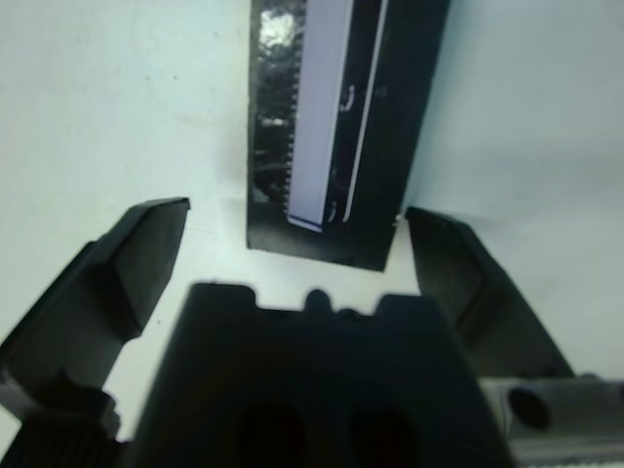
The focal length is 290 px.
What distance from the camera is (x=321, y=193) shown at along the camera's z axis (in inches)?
4.27

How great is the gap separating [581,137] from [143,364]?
0.276 meters

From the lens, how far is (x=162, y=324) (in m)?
0.189

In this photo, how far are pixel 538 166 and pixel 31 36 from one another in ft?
0.759

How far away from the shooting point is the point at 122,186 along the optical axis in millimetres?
153

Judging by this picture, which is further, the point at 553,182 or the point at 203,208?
the point at 203,208

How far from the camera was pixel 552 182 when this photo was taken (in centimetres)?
10.8

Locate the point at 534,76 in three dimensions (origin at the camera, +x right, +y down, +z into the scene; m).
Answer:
(0.082, -0.055, 0.097)

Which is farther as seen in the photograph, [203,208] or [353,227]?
[203,208]

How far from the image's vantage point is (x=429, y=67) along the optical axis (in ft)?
0.287

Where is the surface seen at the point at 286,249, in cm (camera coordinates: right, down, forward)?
(-0.5, 0.6, 12.2)

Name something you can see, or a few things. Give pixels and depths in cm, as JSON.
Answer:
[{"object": "lid", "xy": [335, 118], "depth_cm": 9.7}]

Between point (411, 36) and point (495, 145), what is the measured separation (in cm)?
5.3

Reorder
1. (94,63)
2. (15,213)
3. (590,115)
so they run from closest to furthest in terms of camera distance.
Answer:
1. (590,115)
2. (94,63)
3. (15,213)

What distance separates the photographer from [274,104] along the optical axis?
3.93 inches

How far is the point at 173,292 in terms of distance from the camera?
175 millimetres

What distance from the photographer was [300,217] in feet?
0.375

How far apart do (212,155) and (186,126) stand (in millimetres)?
17
